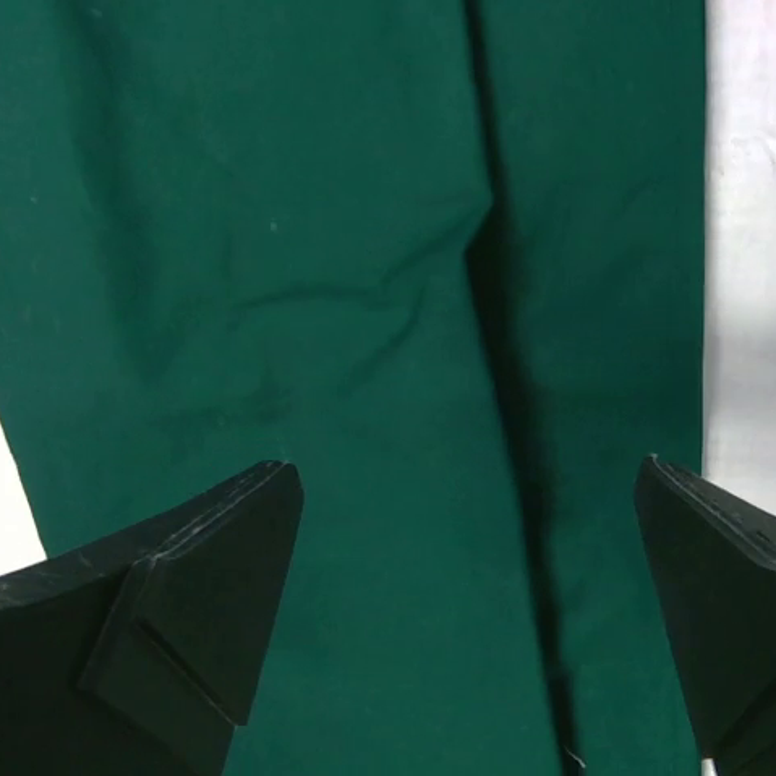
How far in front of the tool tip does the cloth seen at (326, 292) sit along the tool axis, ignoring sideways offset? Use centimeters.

I'd say 9.5cm.

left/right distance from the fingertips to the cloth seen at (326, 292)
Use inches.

It comes to 1.9in to the left.

